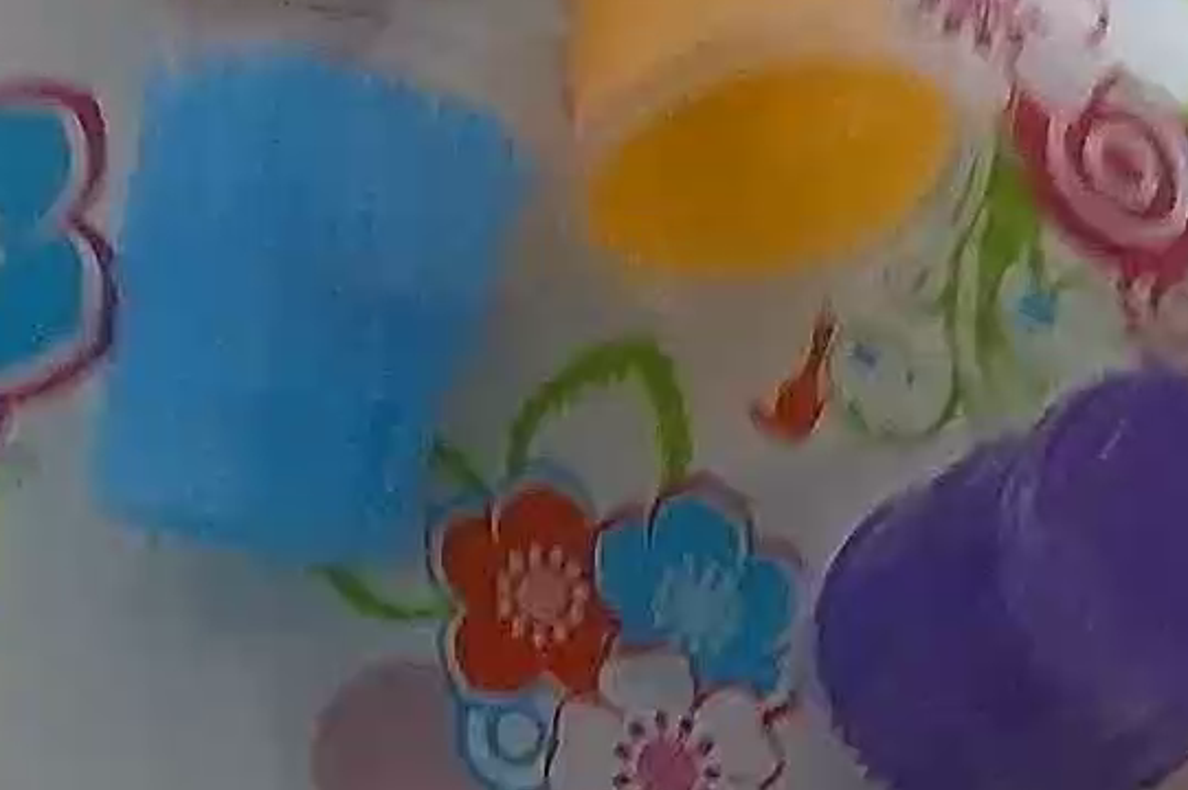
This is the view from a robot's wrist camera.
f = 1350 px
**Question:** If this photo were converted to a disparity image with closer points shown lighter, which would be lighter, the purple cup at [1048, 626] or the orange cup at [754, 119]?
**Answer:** the purple cup

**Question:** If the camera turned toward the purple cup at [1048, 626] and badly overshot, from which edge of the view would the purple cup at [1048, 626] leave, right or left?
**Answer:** left

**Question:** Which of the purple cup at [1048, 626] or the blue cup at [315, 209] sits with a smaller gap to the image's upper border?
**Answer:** the blue cup

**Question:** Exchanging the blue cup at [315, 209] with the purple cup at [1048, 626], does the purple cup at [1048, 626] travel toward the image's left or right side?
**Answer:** left

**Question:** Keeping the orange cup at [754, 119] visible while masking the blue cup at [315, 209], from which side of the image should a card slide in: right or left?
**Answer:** left

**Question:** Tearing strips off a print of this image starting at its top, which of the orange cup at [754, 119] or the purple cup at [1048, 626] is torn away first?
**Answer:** the orange cup

